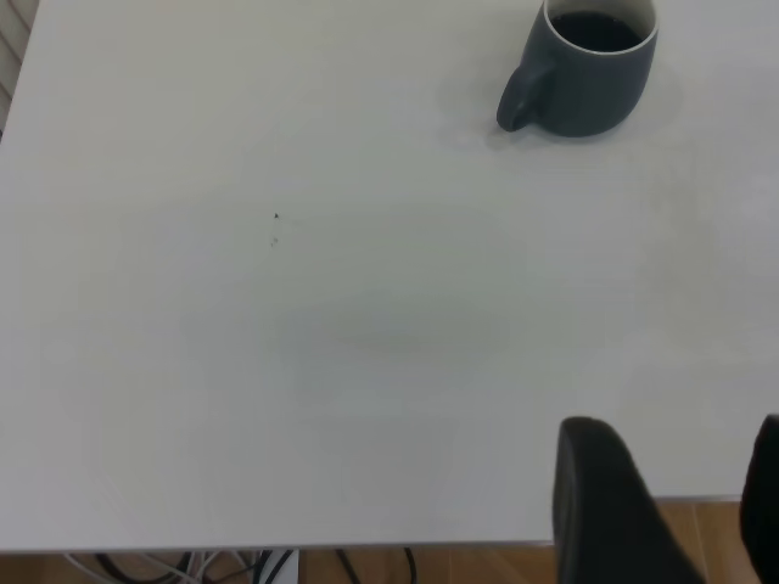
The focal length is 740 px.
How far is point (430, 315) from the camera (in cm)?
52.0
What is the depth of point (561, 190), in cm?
56.3
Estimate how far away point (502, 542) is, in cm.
45.4
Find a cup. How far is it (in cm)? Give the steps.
Location: (587, 79)
Opposite edges: (516, 68), (650, 68)
Size in the image = 650 - 516 = 134 px
True size ≈ 9.3 cm
Distance = focal length × true size / size in the image = 740 × 9.3 / 134 = 51.4 cm
